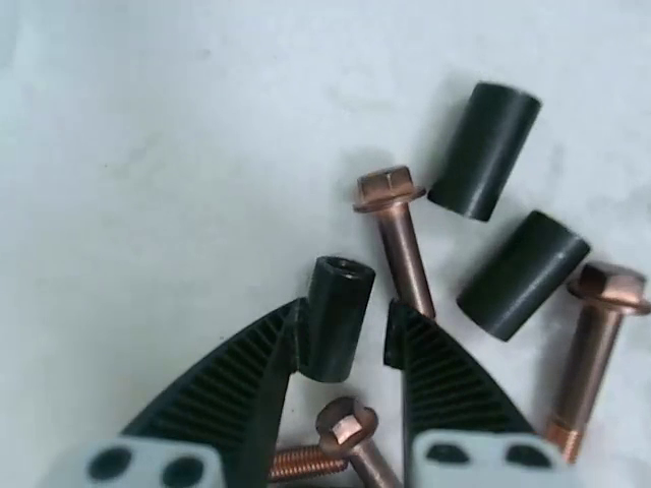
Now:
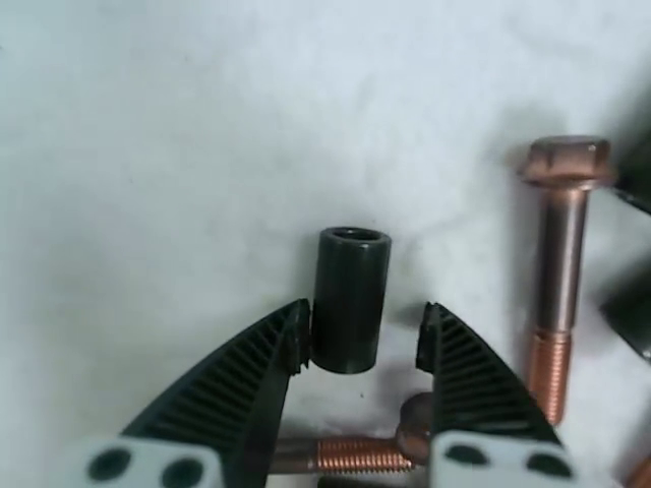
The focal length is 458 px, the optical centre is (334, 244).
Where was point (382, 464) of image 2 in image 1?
[316, 467]
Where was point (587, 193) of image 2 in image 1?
[406, 207]
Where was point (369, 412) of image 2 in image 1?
[301, 423]
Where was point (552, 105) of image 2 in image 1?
[373, 146]
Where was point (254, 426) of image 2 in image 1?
on the gripper
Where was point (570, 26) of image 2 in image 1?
[366, 87]
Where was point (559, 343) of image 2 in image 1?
hidden
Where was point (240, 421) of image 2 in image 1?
on the gripper
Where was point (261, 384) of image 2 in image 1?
on the gripper
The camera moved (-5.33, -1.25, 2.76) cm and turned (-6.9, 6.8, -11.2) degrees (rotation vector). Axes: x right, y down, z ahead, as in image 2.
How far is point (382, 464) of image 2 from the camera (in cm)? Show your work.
In image 1: (316, 467)
Lens distortion: small
Without the rotation = (316, 467) rotated by (6.9, -6.8, 11.2) degrees = (227, 393)
Parallax in x = 227 - 382 = -155 px
Pixels from centre = 227 - 334 = -107 px
Depth = (focal length * move right - pixels from centre * move ahead) / parallax = (458 * (-5.33) - (-107) * 2.76) / (-155) = (-2441.14 - (-295.32)) / (-155) = -2145.82 / (-155) = 13.8 cm
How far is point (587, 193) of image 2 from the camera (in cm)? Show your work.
In image 1: (406, 207)
Lens distortion: small
Without the rotation = (406, 207) rotated by (6.9, -6.8, 11.2) degrees = (363, 161)
Parallax in x = 363 - 587 = -224 px
Pixels from centre = 363 - 334 = 29 px
Depth = (focal length * move right - pixels from centre * move ahead) / parallax = (458 * (-5.33) - 29 * 2.76) / (-224) = (-2441.14 - 80.04) / (-224) = -2521.18 / (-224) = 11.3 cm
